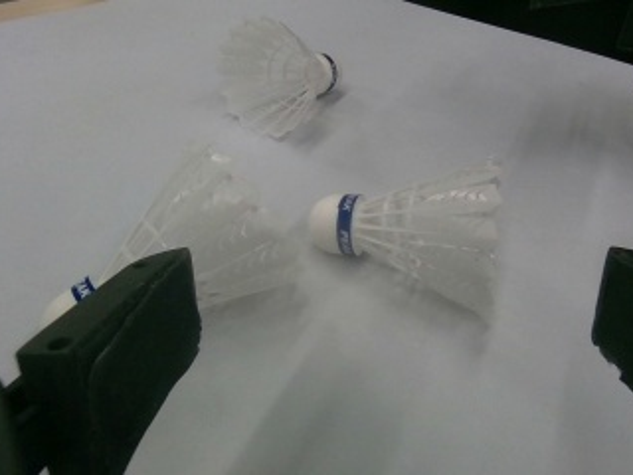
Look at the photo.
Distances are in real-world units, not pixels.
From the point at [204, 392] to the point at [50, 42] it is 31 cm.
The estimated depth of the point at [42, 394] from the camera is 6 cm.
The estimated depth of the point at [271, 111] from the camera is 27 cm.
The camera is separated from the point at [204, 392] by 15 cm.
